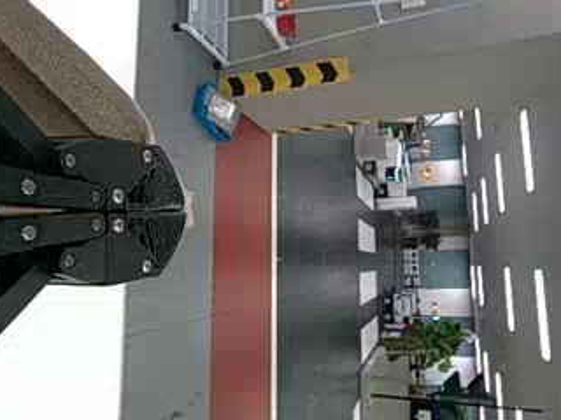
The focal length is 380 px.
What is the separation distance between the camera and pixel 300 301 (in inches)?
144.63

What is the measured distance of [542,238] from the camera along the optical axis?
16.634 ft

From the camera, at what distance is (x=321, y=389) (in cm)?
410.5

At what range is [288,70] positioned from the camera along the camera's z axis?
7.090ft

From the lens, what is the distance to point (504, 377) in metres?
8.469

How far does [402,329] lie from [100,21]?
9487mm

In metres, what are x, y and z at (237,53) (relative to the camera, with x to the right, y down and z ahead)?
(-0.250, -0.929, 2.270)

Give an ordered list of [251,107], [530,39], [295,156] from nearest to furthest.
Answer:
[530,39], [251,107], [295,156]

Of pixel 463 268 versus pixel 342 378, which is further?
pixel 463 268

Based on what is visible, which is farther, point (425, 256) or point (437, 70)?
point (425, 256)

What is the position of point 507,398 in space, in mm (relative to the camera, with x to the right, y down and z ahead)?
(5104, 4249, 8108)

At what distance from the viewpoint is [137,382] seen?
1.672m

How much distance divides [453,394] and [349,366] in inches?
68.65

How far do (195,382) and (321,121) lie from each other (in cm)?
185.7

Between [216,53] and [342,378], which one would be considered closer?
[216,53]

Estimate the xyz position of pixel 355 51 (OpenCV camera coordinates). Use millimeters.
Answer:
(403, -856, 2017)

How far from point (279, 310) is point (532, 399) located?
5.652 metres

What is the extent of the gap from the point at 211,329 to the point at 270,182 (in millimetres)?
1310

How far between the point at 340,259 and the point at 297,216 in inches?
70.28

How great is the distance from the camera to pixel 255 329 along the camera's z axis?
2747mm

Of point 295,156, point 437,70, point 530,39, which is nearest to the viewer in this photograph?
point 530,39

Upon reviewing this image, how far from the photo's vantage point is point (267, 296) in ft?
9.667

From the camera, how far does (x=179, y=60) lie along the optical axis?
2039mm
